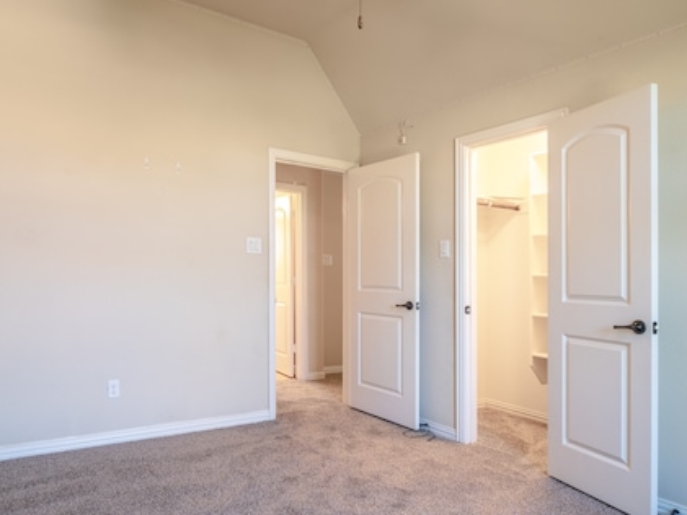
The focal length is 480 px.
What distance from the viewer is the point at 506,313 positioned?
4254 mm

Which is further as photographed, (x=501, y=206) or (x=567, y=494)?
(x=501, y=206)

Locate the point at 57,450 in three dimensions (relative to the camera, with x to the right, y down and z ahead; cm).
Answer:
(-177, 120, 268)

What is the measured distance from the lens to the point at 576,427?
271cm

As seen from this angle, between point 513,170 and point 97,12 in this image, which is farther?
point 513,170

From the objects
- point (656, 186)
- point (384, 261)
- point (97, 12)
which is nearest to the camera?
point (656, 186)

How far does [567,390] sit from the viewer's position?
2775 mm

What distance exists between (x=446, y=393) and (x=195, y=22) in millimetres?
3201

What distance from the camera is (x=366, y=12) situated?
11.1 ft

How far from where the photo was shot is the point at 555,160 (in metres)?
2.89

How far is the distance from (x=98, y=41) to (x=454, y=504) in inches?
135

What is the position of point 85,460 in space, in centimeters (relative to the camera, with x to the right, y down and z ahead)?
(-154, 121, 259)

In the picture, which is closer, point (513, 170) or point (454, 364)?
point (454, 364)

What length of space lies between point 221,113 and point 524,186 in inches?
98.8

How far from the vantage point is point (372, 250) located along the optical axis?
12.9ft

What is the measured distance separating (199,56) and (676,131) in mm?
2863

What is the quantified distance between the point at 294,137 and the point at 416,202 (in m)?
1.12

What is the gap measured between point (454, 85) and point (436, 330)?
1.69m

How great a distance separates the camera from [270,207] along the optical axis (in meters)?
3.74

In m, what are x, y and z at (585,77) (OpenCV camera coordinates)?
(1.29, -0.97, 2.94)

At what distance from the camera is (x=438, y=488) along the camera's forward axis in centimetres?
257

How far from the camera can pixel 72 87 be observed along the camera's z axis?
287 centimetres

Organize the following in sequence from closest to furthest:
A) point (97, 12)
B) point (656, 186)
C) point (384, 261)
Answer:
point (656, 186), point (97, 12), point (384, 261)
